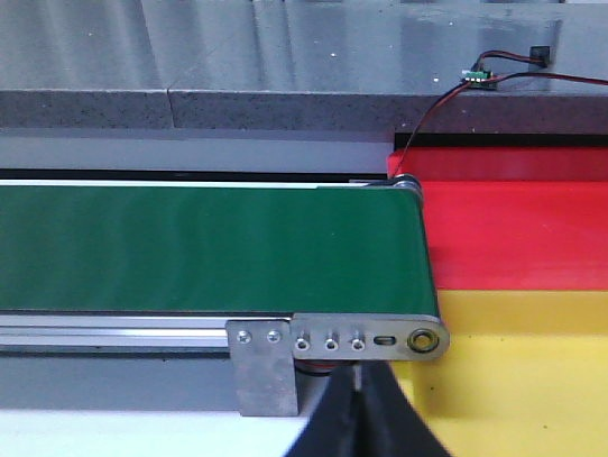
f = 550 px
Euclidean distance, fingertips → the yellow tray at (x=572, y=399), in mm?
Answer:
It measures 247 mm.
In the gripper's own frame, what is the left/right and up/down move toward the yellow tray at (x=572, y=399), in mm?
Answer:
Shift 122 mm right and 121 mm down.
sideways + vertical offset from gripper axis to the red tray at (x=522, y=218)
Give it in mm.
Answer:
Go 148 mm right and 76 mm down.
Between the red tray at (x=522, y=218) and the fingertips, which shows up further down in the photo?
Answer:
The fingertips are further down in the photo.
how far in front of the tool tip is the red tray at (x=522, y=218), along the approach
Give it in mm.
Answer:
About 396 mm, forward only.
